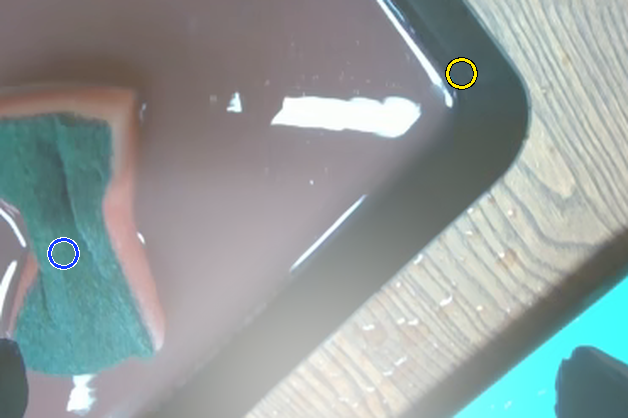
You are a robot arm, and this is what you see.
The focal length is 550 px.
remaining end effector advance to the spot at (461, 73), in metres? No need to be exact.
0.12 m.
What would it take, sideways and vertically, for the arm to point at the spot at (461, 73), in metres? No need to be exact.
Right 0.06 m / up 0.02 m.
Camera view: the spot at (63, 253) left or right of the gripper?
Left.
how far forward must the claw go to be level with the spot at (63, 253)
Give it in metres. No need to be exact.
0.07 m.
